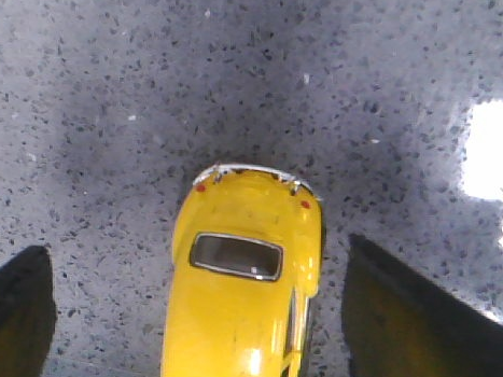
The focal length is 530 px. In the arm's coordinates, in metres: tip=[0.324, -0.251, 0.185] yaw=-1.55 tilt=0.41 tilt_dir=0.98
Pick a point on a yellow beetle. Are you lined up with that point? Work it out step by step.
Yellow beetle: at (249, 237)
Going straight down, the gripper lands at: (216, 277)
Offset right in the image ≈ 0.007 m
Offset up in the image ≈ 0.010 m
Image right, in the arm's axes = (cos(yaw), sin(yaw)) = (cos(-1.55), sin(-1.55)) = (0.021, -1.000)
Image up, in the arm's axes = (-sin(yaw), cos(yaw)) = (1.000, 0.021)
Move = offset right * image right + offset up * image up = 0.007 * (0.021, -1.000) + 0.010 * (1.000, 0.021) = (0.010, -0.007) m
Target = tip + move = (0.324, -0.251) + (0.010, -0.007) = (0.334, -0.258) m
Length of the move = sqrt(0.010^2 + (-0.007)^2) = 0.012 m
Lined up (within 0.02 m)? 0.012 < 0.02, so yes
